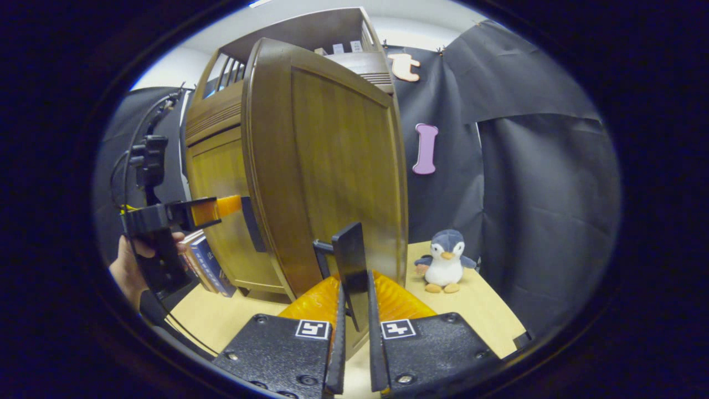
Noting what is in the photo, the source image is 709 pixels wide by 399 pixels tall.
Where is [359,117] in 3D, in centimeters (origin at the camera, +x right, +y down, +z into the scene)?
(0.6, -13.0, 21.2)

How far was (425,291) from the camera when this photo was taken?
491mm

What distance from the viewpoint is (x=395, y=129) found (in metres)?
0.296

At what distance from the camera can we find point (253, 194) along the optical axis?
0.383ft

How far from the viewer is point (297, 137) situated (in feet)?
0.458

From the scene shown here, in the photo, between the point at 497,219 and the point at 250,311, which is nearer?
the point at 250,311

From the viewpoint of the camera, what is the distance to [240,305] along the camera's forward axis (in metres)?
0.446

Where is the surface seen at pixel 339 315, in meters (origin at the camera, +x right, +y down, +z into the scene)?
(-0.009, 0.067, 0.077)

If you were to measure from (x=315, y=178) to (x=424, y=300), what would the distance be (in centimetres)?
53.6

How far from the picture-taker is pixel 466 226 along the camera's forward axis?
3.134ft

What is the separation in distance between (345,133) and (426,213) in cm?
94.0

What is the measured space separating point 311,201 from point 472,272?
0.639 m

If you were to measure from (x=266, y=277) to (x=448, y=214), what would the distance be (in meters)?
1.015

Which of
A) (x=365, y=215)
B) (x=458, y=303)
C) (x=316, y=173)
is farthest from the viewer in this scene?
(x=458, y=303)

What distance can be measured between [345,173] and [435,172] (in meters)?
0.874

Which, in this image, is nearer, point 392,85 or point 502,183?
point 392,85

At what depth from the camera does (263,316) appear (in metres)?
0.063

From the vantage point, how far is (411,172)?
3.058 feet

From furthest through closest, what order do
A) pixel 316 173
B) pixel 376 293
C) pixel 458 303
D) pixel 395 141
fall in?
pixel 458 303 > pixel 395 141 > pixel 316 173 > pixel 376 293

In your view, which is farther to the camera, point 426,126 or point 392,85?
point 426,126

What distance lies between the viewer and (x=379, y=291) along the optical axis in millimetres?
108

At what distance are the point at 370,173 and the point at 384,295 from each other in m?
0.185

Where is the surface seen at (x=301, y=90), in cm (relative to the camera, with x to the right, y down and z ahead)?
(-5.2, -12.1, 13.0)
